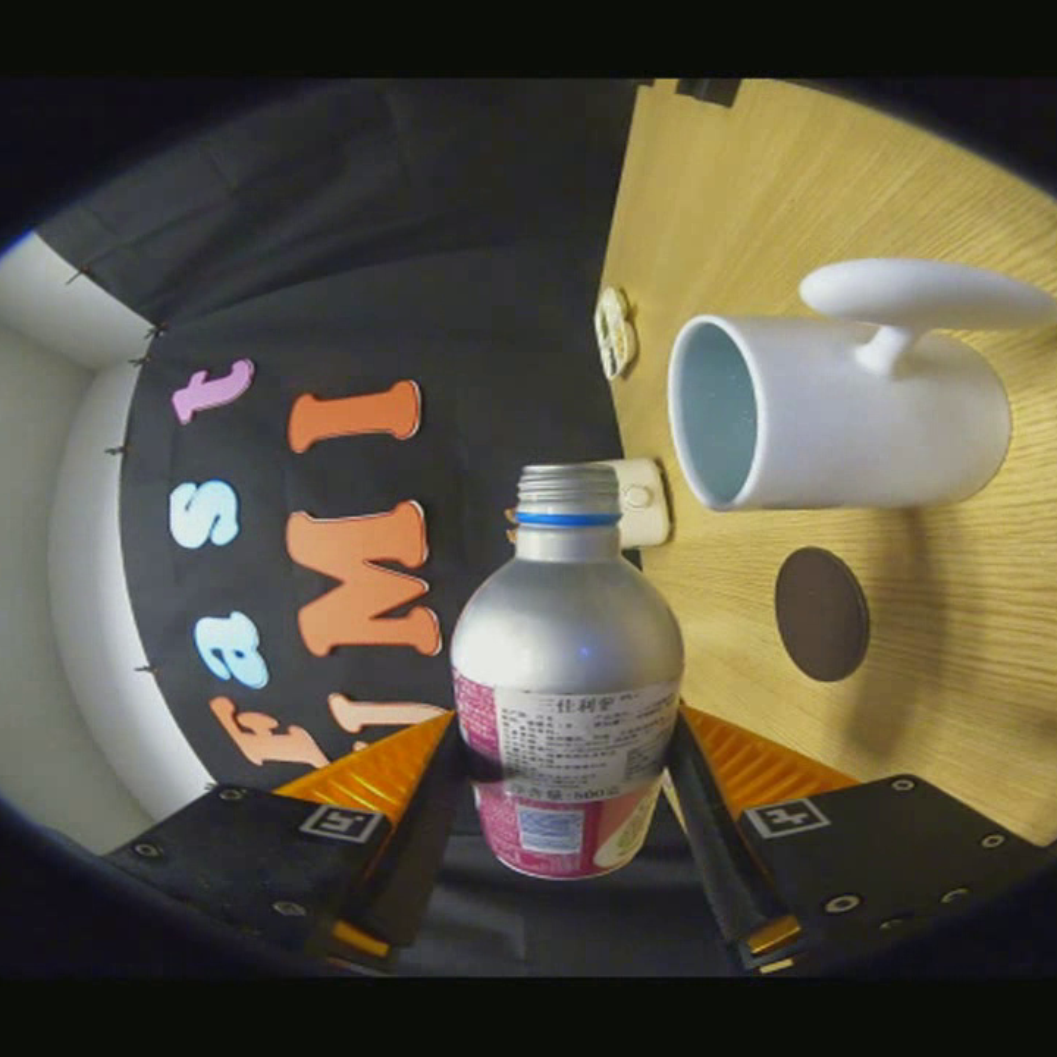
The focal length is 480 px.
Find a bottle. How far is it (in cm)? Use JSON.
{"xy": [568, 636], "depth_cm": 10.5}
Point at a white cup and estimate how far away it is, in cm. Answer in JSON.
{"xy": [836, 413], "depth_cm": 8.5}
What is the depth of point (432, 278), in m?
0.725
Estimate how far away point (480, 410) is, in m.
0.779
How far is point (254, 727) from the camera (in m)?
0.885
